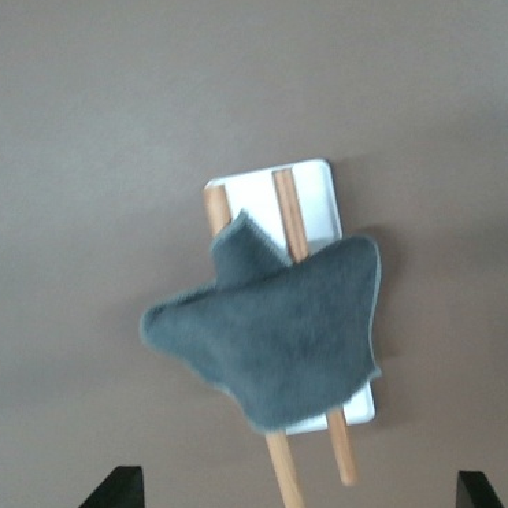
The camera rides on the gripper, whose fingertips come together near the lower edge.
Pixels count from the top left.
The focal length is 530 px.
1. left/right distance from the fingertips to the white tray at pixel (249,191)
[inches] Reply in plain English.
The lateral shift required before the jaws line up with the white tray at pixel (249,191) is 2.4 inches left.
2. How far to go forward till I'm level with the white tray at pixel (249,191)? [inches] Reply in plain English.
Looking down the gripper's axis, the fingertips are behind the white tray at pixel (249,191) by 11.3 inches.
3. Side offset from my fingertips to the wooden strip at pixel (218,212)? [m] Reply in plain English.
The TCP must translate sideways to align with the wooden strip at pixel (218,212), by 0.061 metres left.
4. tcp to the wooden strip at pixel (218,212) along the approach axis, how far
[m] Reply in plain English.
Along the tool axis, the wooden strip at pixel (218,212) sits beyond the tool tip by 0.169 metres.
